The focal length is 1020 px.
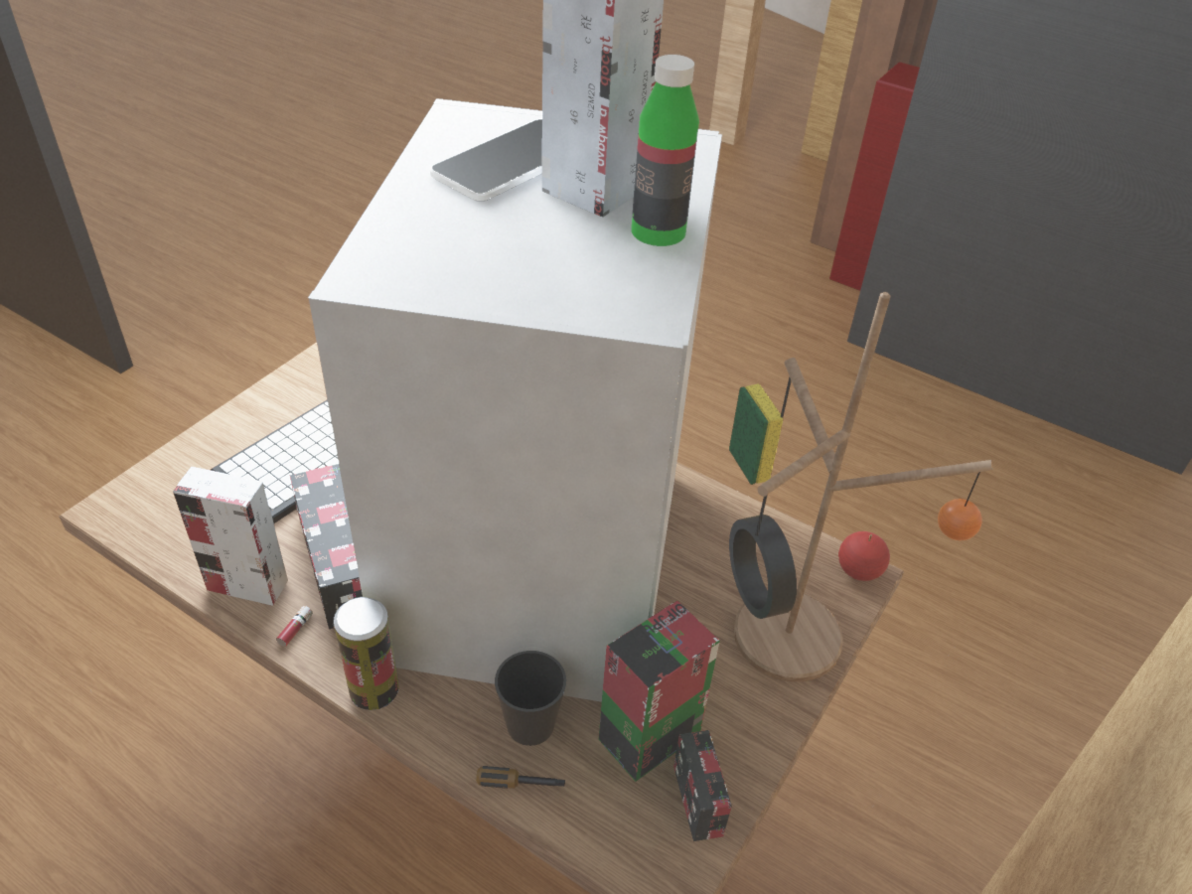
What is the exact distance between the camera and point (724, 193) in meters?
3.233

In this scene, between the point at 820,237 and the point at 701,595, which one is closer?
the point at 701,595

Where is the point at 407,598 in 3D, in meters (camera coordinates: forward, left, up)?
(1.044, 0.193, -0.155)

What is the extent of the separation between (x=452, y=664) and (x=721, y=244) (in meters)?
2.139

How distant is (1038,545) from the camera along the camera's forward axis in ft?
7.180

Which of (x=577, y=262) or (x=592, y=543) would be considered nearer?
(x=577, y=262)

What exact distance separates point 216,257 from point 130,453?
0.790m

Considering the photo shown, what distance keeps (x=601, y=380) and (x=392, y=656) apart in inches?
17.00

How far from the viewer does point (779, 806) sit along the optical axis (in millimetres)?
1728

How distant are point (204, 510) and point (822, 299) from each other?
2.081 meters

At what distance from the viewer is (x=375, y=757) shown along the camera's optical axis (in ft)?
5.776

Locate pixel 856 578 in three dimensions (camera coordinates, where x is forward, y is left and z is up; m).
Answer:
(1.238, -0.317, -0.160)

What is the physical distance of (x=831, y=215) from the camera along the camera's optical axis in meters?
2.943

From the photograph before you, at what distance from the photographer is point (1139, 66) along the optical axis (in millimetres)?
1947

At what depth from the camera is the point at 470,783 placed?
1038 millimetres

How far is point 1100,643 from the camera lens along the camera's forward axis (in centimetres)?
200.7

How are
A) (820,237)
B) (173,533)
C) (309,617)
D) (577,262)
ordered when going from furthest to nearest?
(820,237) > (173,533) > (309,617) > (577,262)
